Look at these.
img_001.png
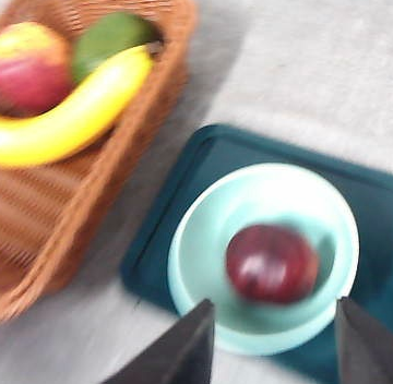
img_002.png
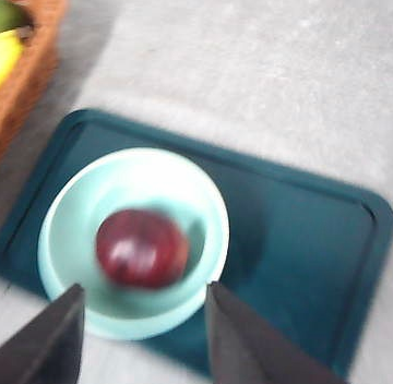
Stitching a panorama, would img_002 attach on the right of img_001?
Yes.
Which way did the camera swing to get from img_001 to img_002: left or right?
Right.
